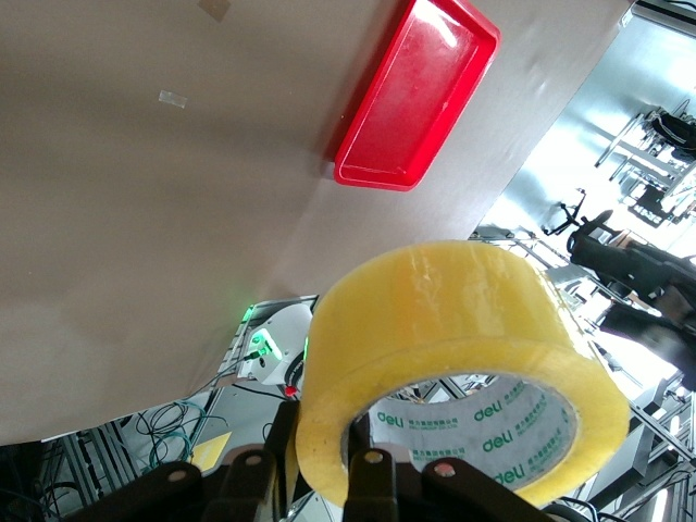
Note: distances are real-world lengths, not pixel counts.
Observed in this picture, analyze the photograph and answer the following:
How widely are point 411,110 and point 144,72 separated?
1.545 ft

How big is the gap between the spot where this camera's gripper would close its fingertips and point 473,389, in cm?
9.4

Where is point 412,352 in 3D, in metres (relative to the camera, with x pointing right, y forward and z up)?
(0.017, 0.114, -0.024)

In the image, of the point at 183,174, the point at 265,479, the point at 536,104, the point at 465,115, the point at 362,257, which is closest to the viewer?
the point at 265,479

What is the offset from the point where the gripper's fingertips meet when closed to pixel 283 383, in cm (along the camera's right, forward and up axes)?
(-13.8, 75.4, -19.4)

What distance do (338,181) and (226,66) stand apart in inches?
11.21

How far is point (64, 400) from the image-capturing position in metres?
0.691

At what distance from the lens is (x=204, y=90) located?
50.4 cm

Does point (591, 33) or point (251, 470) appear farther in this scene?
point (591, 33)

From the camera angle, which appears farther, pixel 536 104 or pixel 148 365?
pixel 536 104

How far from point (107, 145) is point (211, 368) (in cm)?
57.3

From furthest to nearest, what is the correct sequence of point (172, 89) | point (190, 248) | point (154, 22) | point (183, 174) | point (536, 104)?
point (536, 104) > point (190, 248) > point (183, 174) > point (172, 89) > point (154, 22)

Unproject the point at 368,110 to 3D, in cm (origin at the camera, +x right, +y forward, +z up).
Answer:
(2.7, 67.0, 24.7)

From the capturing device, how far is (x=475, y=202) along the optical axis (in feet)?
4.155

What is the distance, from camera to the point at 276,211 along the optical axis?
725mm

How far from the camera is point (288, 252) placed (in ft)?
2.706

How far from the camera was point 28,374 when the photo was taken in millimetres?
610

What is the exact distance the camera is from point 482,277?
0.130m

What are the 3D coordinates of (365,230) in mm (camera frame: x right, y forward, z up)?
(33, 956, 81)

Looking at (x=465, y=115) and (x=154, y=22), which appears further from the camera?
(x=465, y=115)

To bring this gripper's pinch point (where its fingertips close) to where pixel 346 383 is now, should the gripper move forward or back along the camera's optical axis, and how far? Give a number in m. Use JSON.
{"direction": "back", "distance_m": 0.043}

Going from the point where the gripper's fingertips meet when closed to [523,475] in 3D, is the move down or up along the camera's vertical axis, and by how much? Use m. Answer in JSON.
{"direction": "down", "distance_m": 0.019}

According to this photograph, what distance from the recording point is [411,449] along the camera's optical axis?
183 mm

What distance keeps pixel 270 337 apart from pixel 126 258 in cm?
37.3

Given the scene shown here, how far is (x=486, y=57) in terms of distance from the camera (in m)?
0.771

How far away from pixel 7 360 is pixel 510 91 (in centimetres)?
107.0

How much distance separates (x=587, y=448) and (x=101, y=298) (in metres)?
0.640
